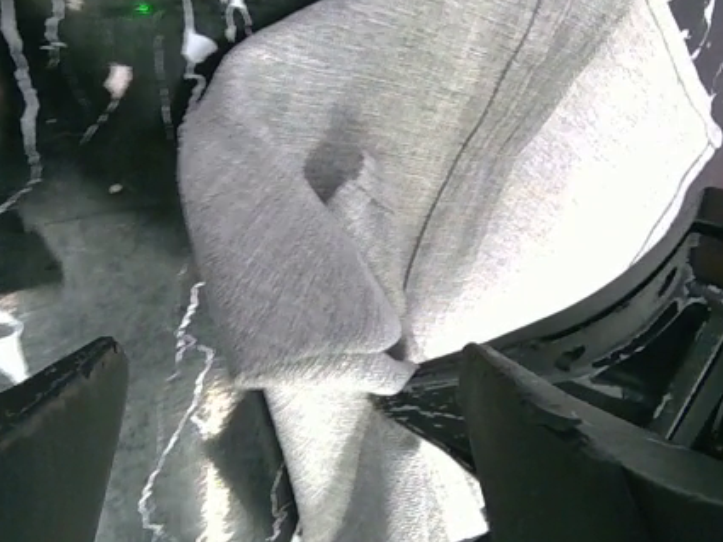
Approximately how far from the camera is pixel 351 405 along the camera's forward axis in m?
0.235

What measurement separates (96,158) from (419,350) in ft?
0.504

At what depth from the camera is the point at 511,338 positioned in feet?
0.670

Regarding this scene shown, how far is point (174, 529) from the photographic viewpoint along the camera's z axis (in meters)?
0.221

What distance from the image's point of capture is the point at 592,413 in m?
0.107

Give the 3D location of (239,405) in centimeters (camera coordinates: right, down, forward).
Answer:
(-4.1, 4.4, 21.6)

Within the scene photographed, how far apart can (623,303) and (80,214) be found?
13.5 centimetres

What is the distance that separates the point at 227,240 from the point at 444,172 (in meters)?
0.092

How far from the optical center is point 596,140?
0.289m

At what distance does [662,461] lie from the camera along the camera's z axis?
0.286 ft

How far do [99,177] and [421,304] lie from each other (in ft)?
0.441

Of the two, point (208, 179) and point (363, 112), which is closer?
point (208, 179)

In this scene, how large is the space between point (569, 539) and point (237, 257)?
9.4 centimetres

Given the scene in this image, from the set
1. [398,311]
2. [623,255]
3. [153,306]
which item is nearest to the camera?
[153,306]

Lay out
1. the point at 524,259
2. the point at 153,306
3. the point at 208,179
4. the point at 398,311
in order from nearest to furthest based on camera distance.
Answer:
the point at 208,179 < the point at 153,306 < the point at 398,311 < the point at 524,259

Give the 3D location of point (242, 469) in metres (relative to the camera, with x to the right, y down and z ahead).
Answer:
(-0.042, 0.070, 0.232)

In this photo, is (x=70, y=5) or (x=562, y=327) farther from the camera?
(x=562, y=327)

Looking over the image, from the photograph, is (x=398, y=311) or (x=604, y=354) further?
(x=398, y=311)

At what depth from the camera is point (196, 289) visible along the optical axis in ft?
0.607

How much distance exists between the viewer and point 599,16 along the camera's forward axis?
8.71 inches

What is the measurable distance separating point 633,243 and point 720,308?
230 mm

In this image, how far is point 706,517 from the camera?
0.217 ft

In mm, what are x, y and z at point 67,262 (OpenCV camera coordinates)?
(-71, -2, 155)
